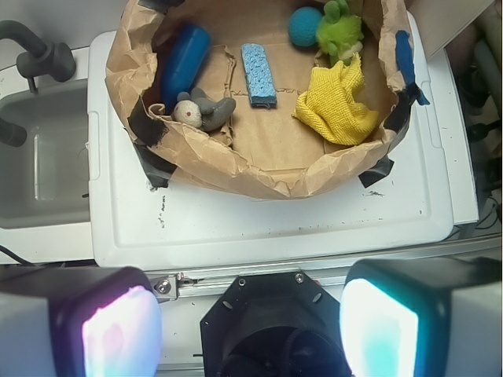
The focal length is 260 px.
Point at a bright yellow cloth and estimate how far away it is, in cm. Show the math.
Pixel: (327, 107)
Endpoints: (320, 67), (345, 144)
Size in pixels = √((345 - 320)² + (144 - 67)²) = 81 px
Real size ≈ 8.0 cm
Distance = focal length · real size / size in pixels = 260 · 8.0 / 81 = 25.7 cm
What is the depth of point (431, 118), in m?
0.29
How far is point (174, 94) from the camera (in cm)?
27.6
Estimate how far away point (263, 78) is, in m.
0.27
